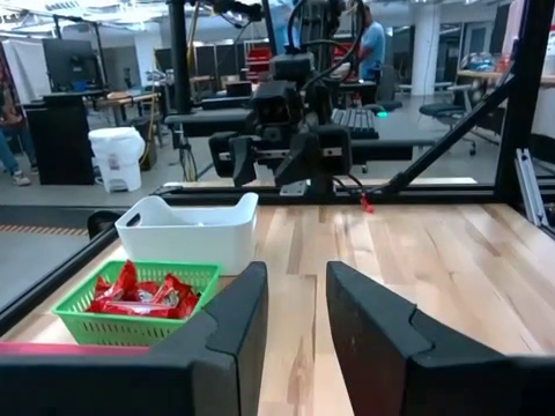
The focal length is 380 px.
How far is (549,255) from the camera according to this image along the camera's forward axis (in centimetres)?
54.4

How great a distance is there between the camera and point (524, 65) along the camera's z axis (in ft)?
2.151

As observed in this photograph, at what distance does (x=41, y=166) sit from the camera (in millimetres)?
4400

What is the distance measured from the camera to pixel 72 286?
51.6 cm

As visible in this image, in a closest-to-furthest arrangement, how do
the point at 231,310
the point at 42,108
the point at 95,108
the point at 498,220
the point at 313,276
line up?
1. the point at 231,310
2. the point at 313,276
3. the point at 498,220
4. the point at 42,108
5. the point at 95,108

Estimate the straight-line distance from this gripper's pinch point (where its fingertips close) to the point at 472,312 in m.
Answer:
0.398

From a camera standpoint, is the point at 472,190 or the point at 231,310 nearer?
the point at 231,310

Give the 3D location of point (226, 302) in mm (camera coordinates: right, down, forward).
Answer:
(-11, 20, 77)

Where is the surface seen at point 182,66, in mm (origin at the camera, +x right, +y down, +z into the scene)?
(-294, -434, 1140)

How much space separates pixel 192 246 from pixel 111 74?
5183 millimetres

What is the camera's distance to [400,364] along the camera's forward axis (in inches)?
2.41

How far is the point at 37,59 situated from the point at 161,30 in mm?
1582

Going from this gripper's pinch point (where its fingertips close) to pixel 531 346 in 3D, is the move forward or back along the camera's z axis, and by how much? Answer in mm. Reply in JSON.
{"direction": "forward", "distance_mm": 266}

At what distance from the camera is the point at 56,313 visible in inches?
14.19

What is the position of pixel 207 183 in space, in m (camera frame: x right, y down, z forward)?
(-0.181, -0.064, 0.962)

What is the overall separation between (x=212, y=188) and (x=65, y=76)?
14.930 ft

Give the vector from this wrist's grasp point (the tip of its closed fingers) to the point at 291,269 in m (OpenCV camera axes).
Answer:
(0.014, 0.068, 0.427)

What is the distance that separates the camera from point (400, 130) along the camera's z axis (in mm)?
1227

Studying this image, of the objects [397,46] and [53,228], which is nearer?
[53,228]

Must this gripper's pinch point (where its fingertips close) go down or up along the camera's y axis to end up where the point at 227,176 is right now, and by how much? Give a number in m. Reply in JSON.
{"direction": "up", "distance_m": 0.065}

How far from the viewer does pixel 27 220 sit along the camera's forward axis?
3.286 meters

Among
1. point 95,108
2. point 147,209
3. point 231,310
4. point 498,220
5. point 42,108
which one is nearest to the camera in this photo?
point 231,310

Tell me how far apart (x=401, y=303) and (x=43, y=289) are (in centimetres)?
53.9

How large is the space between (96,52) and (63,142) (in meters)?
1.269

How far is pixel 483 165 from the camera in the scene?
3744 mm

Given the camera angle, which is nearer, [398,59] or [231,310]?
[231,310]

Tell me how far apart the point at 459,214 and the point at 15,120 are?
5.472 metres
